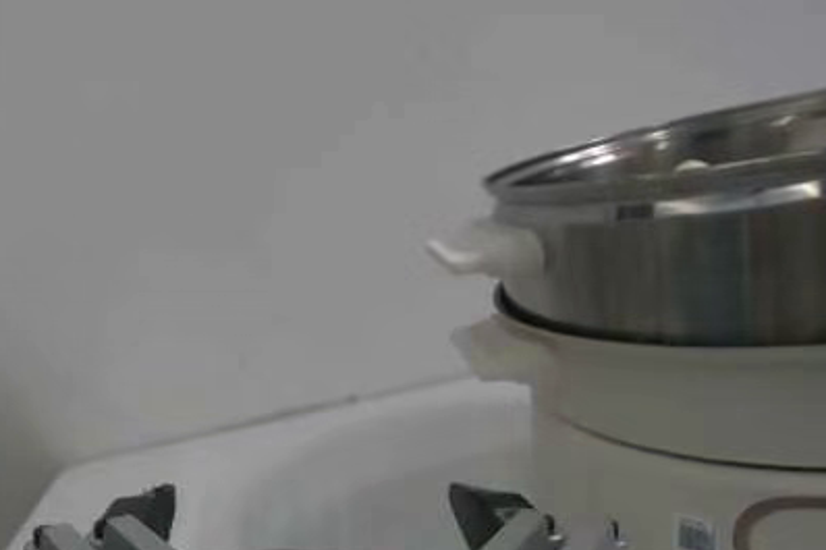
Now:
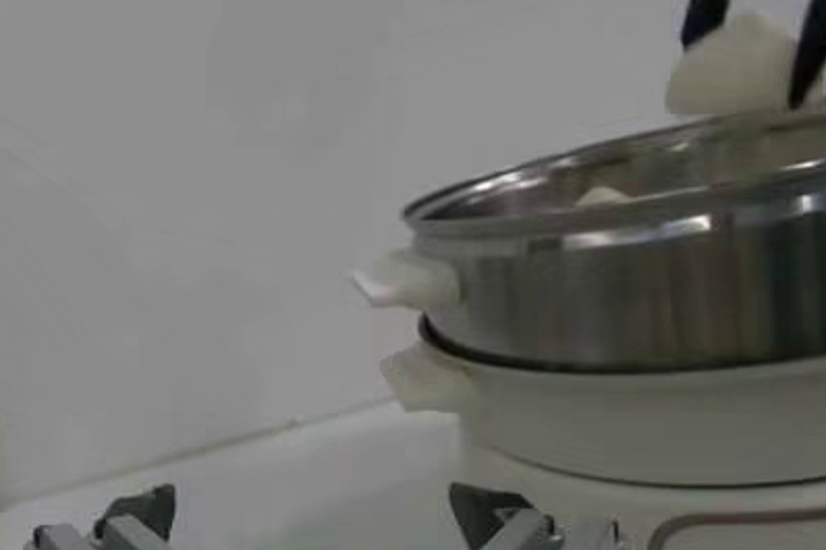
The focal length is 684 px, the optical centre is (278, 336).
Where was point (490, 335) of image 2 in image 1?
[572, 305]
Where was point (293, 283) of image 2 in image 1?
[361, 257]
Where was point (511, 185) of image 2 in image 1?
[598, 159]
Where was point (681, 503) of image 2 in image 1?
[772, 485]
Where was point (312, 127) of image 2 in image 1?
[386, 99]
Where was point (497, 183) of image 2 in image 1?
[584, 156]
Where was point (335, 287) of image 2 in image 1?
[402, 263]
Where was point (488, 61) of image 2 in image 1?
[572, 32]
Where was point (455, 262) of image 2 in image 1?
[539, 229]
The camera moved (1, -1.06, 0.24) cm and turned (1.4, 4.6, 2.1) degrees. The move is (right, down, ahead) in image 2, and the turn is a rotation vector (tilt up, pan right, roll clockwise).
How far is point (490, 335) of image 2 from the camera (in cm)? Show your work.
Same point in image 1: (572, 305)
Lens distortion: small
Corrected for the turn = (572, 305) rotated by (-1.4, -4.6, -2.1) degrees = (508, 313)
Disparity in y = 313 - 335 = -22 px
Pixels from centre = 313 - 336 = -23 px
Depth = (focal length * move down - pixels from centre * move ahead) / disparity = (684 * (-1.06) - (-23) * 0.24) / (-22) = (-725.04 - (-5.52)) / (-22) = -719.52 / (-22) = 32.7 cm
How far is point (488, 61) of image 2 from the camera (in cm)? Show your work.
Same point in image 1: (572, 32)
Lens distortion: small
Corrected for the turn = (572, 32) rotated by (-1.4, -4.6, -2.1) degrees = (496, 51)
Disparity in y = 51 - 61 = -10 px
Pixels from centre = 51 - 336 = -285 px
Depth = (focal length * move down - pixels from centre * move ahead) / disparity = (684 * (-1.06) - (-285) * 0.24) / (-10) = (-725.04 - (-68.4)) / (-10) = -656.64 / (-10) = 65.7 cm
